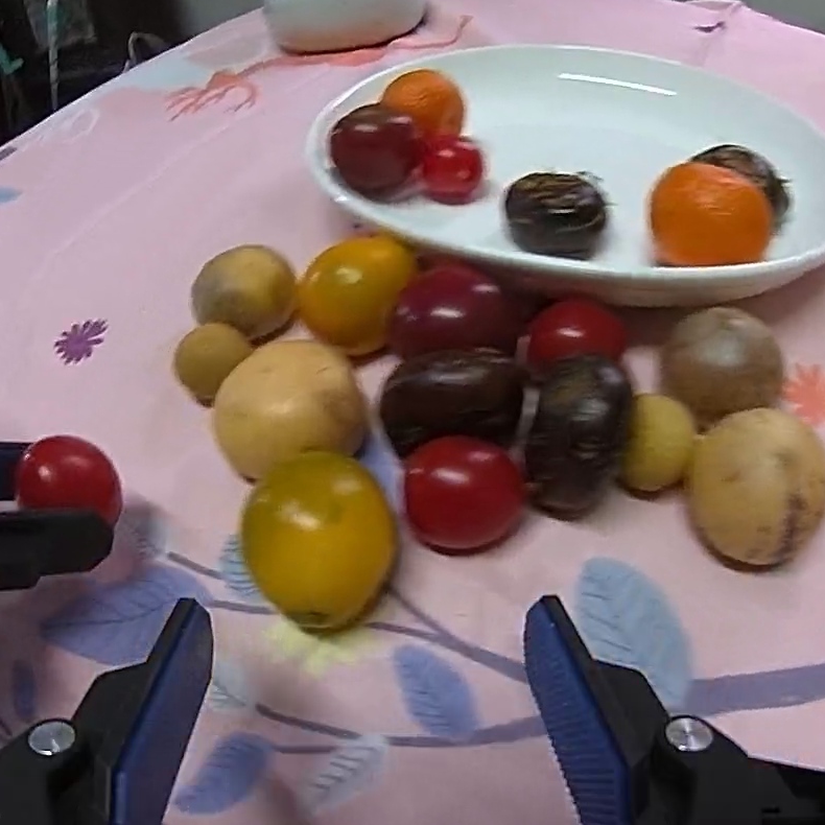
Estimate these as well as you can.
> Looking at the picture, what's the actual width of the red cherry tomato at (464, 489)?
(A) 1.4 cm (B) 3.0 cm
B
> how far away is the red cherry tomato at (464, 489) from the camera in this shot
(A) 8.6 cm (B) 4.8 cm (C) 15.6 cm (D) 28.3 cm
C
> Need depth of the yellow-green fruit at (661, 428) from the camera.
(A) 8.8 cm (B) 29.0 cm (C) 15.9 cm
C
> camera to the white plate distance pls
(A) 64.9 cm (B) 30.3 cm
B
